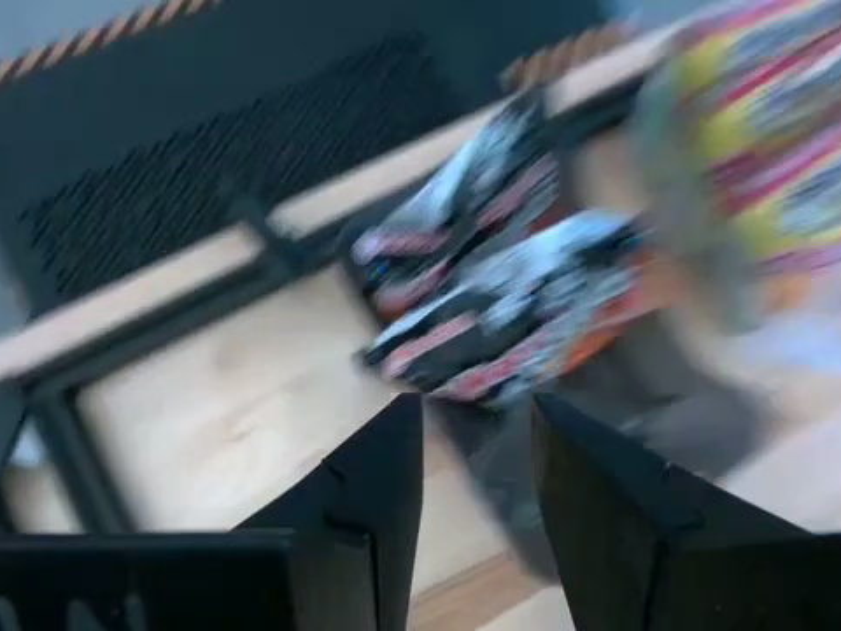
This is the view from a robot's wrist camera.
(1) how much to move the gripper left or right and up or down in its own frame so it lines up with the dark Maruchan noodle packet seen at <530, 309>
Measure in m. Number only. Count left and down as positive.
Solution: (-0.034, 0.022)
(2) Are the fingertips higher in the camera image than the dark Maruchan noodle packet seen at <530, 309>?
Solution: no
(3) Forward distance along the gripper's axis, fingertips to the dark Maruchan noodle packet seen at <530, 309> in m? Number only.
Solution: 0.130
